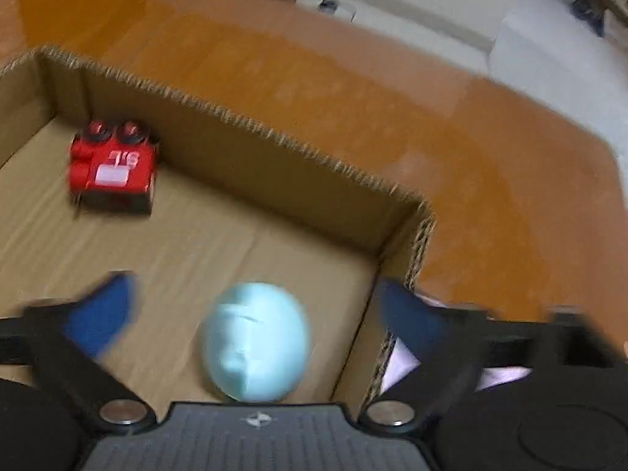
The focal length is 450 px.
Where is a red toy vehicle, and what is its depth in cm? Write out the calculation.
Position in the image: (113, 158)
Opposite edges: (108, 209), (116, 125)
Span in pixels = sqrt((116 - 108)**2 + (209 - 125)**2) = 84 px
Real span ~ 5.0 cm
Depth = focal length * real span / span in pixels = 450 * 5.0 / 84 = 26.8 cm
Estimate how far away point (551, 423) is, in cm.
5.0
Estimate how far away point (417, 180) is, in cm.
31.9
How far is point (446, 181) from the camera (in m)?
0.32
